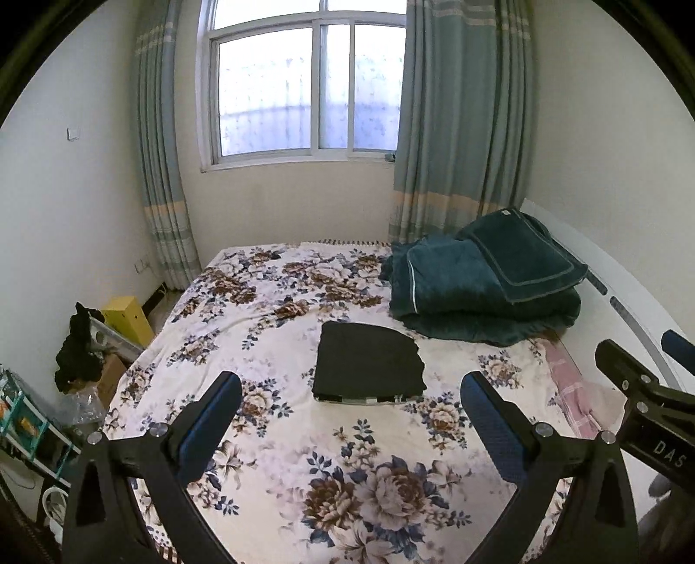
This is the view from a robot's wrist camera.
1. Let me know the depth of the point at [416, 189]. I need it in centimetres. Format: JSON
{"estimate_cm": 143.0}
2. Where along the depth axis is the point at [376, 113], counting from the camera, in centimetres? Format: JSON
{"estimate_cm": 135.3}
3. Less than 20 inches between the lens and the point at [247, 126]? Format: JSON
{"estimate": false}
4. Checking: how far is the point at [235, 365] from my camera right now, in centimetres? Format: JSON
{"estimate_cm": 81.9}
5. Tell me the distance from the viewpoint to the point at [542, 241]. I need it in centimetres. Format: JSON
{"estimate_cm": 85.4}
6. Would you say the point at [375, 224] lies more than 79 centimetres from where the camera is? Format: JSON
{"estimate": true}
